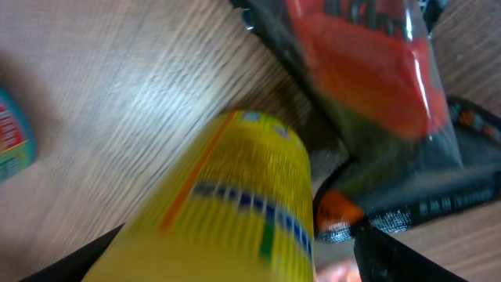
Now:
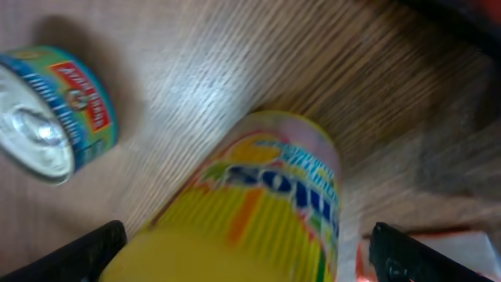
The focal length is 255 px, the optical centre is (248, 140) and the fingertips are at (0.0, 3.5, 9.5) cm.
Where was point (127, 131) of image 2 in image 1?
[44, 148]
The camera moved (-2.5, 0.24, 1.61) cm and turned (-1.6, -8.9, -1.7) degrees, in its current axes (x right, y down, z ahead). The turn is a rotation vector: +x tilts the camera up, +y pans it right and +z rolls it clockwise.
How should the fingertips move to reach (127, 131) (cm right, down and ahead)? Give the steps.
Match in image 1: (44, 148)
Lens distortion: small, but the point shifts too little to triangulate reliably
Depth ≈ 15.6 cm
Right of the camera = (x − centre x) × depth ÷ focal length = (127 − 248) × 15.6 ÷ 255 = -7.4 cm
Down from the camera = (y − centre y) × depth ÷ focal length = (131 − 140) × 15.6 ÷ 255 = -0.6 cm
From the fingertips = (right, down, depth) − fingertips = (-7.4, -0.6, 15.6) − (0.0, 3.5, 9.5) = (-7.4, -4.1, 6.1) cm
Between the fingers? no
